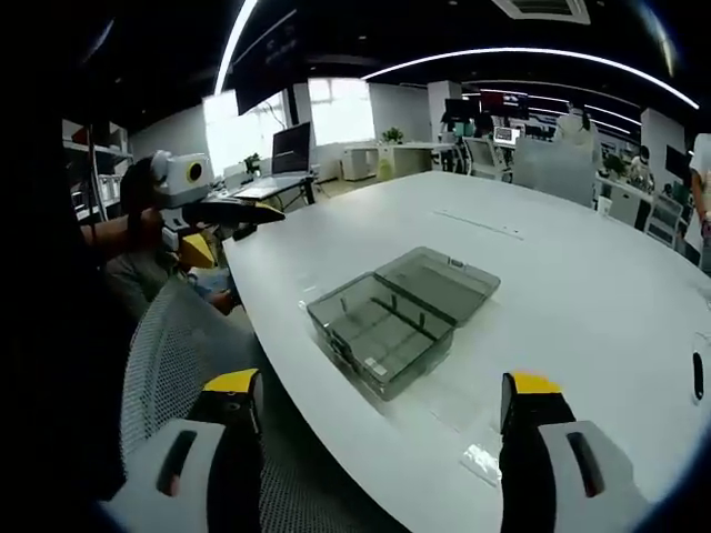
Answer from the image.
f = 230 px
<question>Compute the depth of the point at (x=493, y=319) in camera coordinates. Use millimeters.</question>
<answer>Maybe 306 mm.</answer>
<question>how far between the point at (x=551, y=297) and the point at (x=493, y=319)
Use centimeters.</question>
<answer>Approximately 13.4 cm.</answer>
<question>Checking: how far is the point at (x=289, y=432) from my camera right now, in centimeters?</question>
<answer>I'd say 20.3 cm.</answer>
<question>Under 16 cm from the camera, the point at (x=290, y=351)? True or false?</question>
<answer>False.</answer>
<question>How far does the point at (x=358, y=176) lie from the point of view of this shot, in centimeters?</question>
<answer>Looks like 450.8 cm.</answer>
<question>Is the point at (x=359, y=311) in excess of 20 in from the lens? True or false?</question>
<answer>False.</answer>
